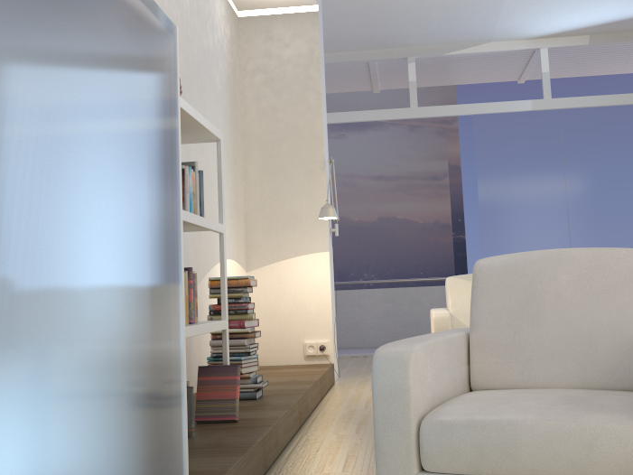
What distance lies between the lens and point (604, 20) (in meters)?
8.65

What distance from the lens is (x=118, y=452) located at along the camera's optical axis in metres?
1.79

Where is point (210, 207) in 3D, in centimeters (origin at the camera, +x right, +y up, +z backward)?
(-74, 21, -563)

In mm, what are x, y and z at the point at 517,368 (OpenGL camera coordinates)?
(689, -449, -2755)

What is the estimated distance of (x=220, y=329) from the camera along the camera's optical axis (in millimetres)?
3774

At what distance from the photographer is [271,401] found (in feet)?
14.6

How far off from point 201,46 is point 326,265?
7.03ft

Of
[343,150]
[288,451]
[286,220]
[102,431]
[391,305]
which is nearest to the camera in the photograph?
[102,431]

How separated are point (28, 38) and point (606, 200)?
335 inches

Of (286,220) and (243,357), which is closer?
(243,357)

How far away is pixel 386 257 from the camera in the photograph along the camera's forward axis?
49.9ft

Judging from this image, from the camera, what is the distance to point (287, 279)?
6757 millimetres

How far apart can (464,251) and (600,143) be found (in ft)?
26.2

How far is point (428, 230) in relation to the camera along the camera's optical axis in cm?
1588

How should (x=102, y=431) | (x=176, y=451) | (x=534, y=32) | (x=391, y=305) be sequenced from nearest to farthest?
(x=102, y=431), (x=176, y=451), (x=534, y=32), (x=391, y=305)

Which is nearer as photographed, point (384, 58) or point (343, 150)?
point (384, 58)

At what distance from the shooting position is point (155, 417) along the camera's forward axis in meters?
2.05

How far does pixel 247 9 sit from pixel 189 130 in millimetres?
3559

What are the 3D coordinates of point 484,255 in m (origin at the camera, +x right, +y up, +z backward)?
(1.92, -0.20, -9.16)

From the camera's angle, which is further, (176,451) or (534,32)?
(534,32)

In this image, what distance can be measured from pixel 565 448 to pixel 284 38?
536 centimetres

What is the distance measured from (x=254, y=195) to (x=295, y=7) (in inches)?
66.3

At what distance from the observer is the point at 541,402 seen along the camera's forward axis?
236 cm
